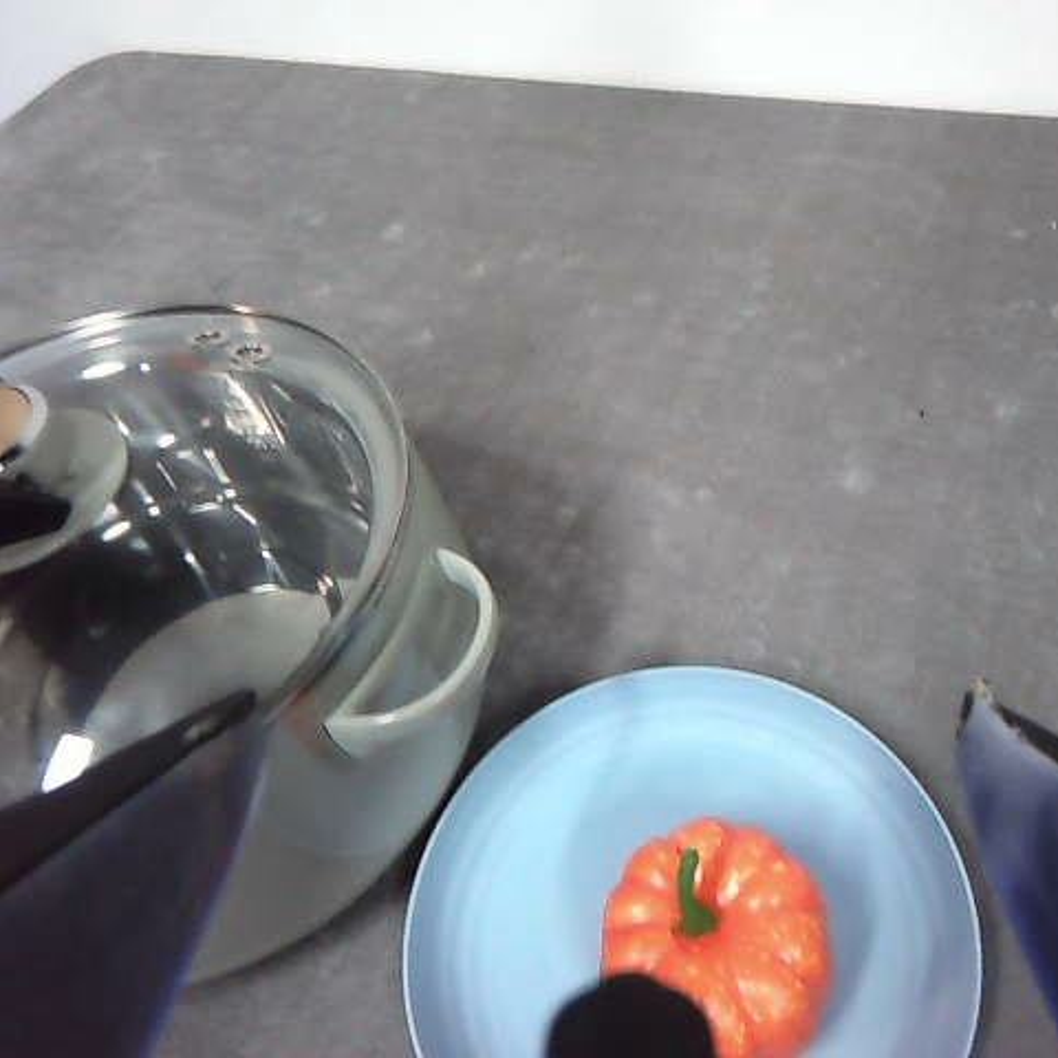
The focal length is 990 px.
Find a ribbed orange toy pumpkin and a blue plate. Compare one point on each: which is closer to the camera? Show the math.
Ribbed orange toy pumpkin: pixel (717, 913), depth ~ 31.6 cm
Blue plate: pixel (649, 750), depth ~ 40.9 cm
Depths: 31.6 < 40.9
Answer: ribbed orange toy pumpkin
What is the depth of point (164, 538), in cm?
44.0
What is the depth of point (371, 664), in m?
0.314
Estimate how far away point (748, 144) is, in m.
0.677
